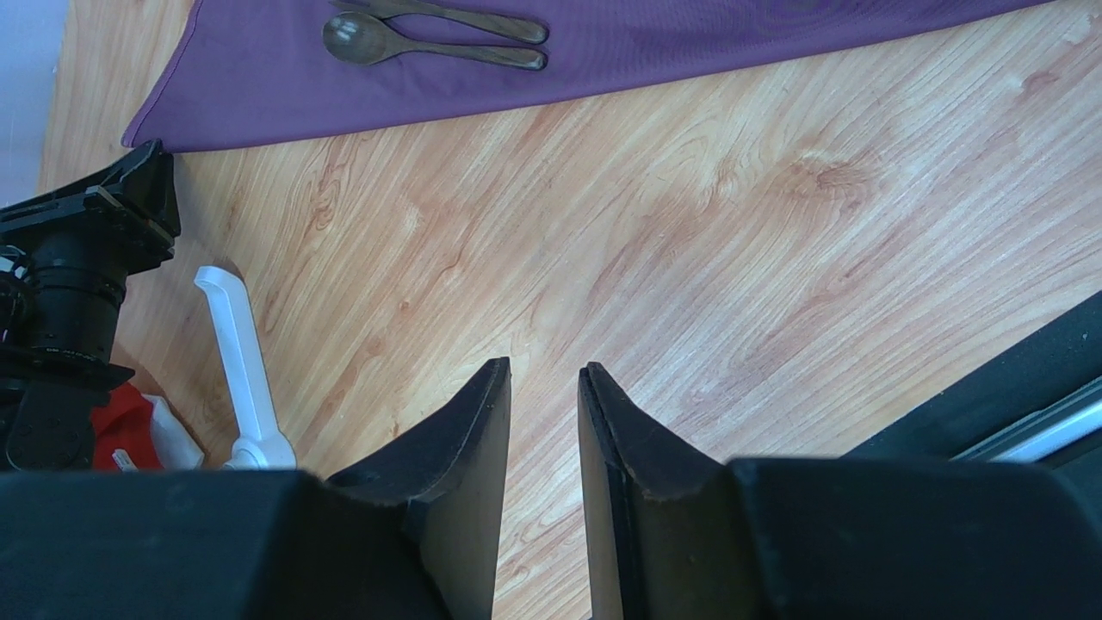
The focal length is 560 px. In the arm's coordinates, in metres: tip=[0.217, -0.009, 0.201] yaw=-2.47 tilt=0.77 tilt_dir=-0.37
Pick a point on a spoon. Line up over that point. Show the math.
Spoon: at (427, 45)
Spot straight below the gripper: (693, 267)
Offset right in the picture ≈ -0.170 m
Offset up in the picture ≈ 0.132 m
Picture right, in the arm's axes = (cos(yaw), sin(yaw)) = (cos(-2.47), sin(-2.47)) = (-0.783, -0.622)
Picture up, in the arm's axes = (-sin(yaw), cos(yaw)) = (0.622, -0.783)
Move = offset right × picture right + offset up × picture up = -0.170 × (-0.783, -0.622) + 0.132 × (0.622, -0.783) = (0.215, 0.002) m
Goal = tip + move = (0.217, -0.009) + (0.215, 0.002) = (0.432, -0.007) m
Distance to move = √(0.215² + 0.002²) = 0.215 m
Lined up to begin with (within 0.02 m)? 0.215 ≥ 0.02, so no
